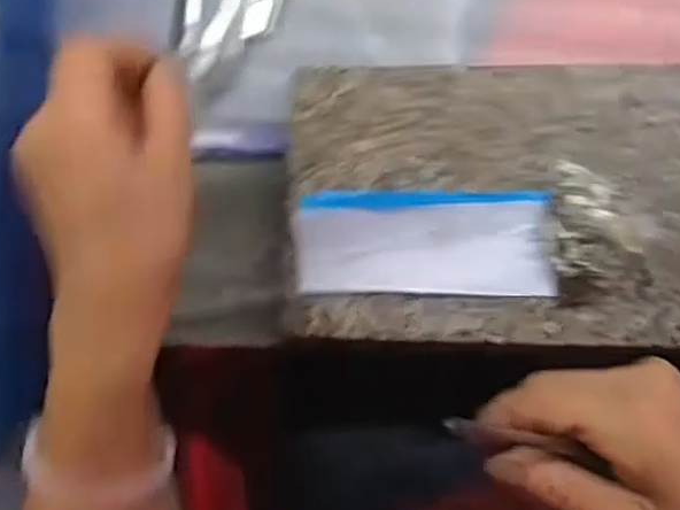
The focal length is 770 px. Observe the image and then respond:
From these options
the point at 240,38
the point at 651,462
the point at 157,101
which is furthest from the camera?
the point at 240,38

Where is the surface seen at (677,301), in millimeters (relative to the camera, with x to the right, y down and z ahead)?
(154, 21, 343)

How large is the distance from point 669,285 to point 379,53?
0.189 meters

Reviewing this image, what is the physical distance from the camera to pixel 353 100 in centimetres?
38.0

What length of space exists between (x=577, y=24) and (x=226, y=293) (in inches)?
9.26

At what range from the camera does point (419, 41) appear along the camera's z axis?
0.402 metres

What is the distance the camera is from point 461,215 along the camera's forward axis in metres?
0.368

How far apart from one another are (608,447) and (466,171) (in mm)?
145

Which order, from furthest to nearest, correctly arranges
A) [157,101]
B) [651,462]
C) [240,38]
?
[240,38], [157,101], [651,462]

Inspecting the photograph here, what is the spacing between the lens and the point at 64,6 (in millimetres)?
432

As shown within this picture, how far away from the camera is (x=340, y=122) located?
381 mm

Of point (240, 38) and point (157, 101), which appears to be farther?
point (240, 38)

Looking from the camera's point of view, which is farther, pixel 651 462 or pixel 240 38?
pixel 240 38

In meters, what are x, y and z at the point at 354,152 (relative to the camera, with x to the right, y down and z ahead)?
(0.008, -0.051, 0.378)

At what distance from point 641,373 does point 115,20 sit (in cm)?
32.9

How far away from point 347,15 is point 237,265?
0.488 ft

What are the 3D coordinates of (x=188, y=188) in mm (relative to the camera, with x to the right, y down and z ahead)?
(-64, -29, 336)

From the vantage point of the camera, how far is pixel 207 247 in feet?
1.391

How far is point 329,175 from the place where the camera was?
38.1 cm

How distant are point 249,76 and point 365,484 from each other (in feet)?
0.964

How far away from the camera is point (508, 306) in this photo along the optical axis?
0.363 meters

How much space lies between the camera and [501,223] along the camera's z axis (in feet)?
1.185

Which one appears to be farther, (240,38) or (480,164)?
(240,38)
